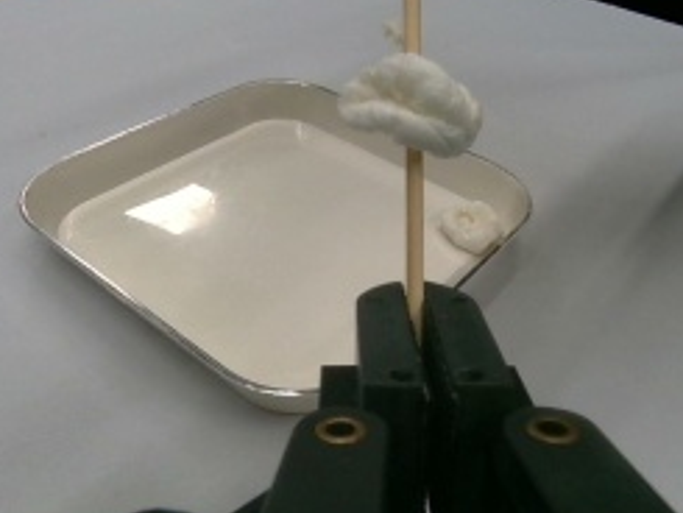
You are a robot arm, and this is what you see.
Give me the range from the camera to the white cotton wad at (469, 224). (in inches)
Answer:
About 9 in
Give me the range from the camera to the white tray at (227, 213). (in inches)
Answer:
About 10 in
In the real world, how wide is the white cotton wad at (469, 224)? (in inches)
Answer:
About 1 in
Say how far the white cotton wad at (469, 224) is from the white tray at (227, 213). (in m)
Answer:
About 0.10 m
